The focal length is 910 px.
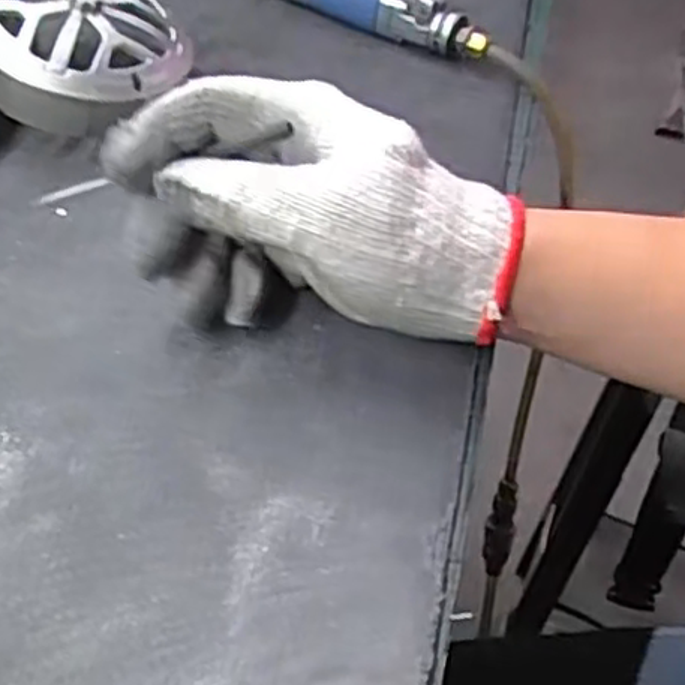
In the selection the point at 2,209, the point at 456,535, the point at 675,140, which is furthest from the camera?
the point at 675,140

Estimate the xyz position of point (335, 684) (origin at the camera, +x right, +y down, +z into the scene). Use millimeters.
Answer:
(-3, 104, 285)

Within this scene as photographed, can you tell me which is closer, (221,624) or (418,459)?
(221,624)

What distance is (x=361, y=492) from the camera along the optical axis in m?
0.334

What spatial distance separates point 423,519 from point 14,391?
0.536 ft

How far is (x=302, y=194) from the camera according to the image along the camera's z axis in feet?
1.070

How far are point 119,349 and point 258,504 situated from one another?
0.092 metres

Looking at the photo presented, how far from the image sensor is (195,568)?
0.308m

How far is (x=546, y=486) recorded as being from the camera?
1.108 meters

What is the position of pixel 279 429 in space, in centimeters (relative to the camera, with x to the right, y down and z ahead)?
(-2.4, 3.3, 35.0)

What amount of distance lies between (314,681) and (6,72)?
1.019 ft

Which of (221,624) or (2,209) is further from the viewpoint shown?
(2,209)

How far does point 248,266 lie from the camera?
0.372 m

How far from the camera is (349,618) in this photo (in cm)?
30.1

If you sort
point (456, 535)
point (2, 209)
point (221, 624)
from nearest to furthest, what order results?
1. point (221, 624)
2. point (456, 535)
3. point (2, 209)

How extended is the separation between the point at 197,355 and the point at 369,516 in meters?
0.097

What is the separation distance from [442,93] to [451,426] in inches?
8.77

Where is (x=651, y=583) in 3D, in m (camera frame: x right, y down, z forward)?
(0.244, 0.191, 0.752)

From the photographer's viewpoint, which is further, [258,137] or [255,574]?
[258,137]

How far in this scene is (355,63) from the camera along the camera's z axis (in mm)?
531

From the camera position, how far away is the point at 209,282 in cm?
36.6

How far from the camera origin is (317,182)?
1.072 ft
